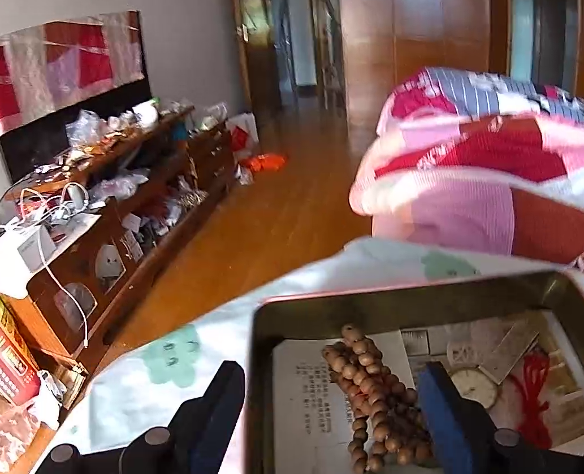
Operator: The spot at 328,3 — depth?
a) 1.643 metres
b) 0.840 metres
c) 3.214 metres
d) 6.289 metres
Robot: c)
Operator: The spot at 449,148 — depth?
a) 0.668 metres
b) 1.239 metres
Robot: a)
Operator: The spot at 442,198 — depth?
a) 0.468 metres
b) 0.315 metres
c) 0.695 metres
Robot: a)
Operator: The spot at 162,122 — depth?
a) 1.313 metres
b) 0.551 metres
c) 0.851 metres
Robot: a)
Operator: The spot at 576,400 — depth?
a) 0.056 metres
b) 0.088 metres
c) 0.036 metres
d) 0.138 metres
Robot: d)
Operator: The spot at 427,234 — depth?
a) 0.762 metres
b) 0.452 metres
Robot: b)
